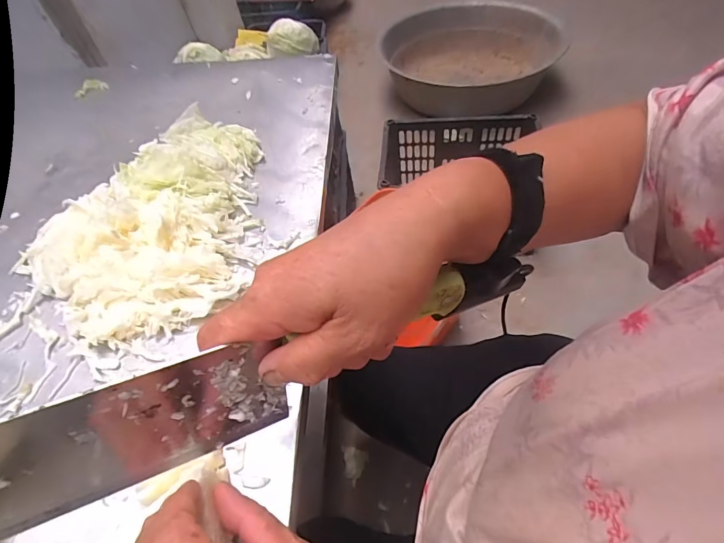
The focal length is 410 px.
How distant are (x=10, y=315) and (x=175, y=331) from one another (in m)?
0.151

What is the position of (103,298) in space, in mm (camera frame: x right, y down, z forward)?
(-206, 22, 326)

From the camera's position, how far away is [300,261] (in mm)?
185

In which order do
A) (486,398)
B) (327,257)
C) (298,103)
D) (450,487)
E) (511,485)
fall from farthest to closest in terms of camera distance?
(298,103) > (486,398) > (450,487) > (511,485) > (327,257)

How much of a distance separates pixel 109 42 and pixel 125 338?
1.346 meters

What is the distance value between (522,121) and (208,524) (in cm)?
135.4

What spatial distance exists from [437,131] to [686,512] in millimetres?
1292

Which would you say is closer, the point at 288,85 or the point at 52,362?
the point at 52,362

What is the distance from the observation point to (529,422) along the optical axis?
0.958 feet

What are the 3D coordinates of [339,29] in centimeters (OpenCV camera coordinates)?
(-12.8, -140.0, 236.3)

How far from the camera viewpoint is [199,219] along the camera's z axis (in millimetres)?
360

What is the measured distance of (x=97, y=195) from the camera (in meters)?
0.371

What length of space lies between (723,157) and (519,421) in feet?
0.690

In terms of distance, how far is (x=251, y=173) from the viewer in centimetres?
43.4

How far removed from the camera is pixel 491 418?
0.414m

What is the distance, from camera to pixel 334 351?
18.1 cm

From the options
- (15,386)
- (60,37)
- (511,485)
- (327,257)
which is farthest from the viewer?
(60,37)

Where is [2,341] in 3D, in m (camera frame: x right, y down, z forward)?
(-0.295, 0.057, 0.336)

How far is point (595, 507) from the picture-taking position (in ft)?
0.719

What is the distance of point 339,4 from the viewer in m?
2.498

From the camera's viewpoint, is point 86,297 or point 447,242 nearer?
point 447,242

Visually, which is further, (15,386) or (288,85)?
(288,85)
